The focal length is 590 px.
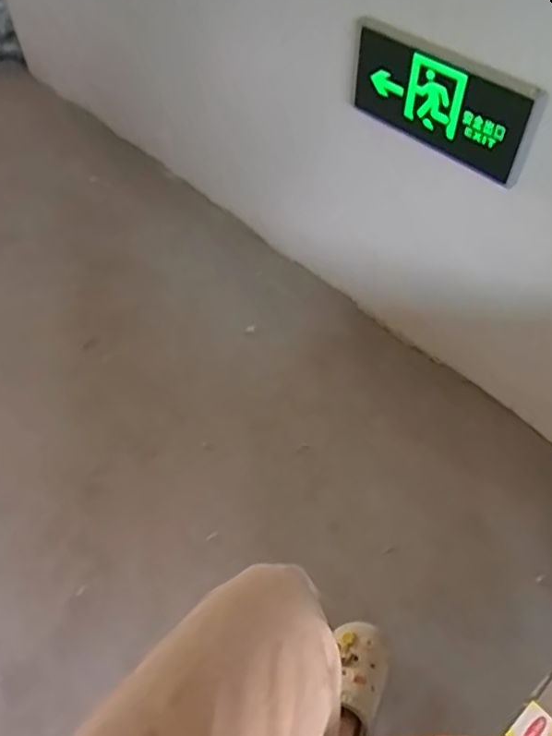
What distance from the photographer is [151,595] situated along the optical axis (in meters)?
0.995

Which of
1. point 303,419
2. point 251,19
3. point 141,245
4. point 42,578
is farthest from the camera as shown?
point 141,245

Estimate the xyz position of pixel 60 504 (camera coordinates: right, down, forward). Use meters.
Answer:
(-0.394, 0.250, 1.084)

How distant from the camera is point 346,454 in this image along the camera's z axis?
3.660ft

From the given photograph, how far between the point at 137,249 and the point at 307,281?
0.451 m

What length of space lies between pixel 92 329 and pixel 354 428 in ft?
2.090

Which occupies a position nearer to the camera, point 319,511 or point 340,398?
point 319,511

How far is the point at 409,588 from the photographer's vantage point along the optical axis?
3.261 feet

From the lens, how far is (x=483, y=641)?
3.049 feet

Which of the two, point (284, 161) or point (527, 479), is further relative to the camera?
point (284, 161)

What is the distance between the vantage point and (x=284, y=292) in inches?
53.30

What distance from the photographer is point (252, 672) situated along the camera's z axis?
43.3cm

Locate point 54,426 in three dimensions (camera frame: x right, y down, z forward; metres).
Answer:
(-0.489, 0.129, 1.313)

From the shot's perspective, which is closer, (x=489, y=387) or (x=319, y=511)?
(x=319, y=511)

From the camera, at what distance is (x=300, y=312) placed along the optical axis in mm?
1359

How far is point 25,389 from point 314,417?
2.346 ft

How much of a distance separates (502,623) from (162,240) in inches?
44.08

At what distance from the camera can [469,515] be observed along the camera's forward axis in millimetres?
1069

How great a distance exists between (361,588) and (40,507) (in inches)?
23.14

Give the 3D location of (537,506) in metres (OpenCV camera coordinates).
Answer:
(0.472, 0.250, 1.061)

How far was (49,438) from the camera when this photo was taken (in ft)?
4.080

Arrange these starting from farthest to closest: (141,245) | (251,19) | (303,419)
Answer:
(141,245) > (251,19) > (303,419)

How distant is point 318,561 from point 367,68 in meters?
0.814
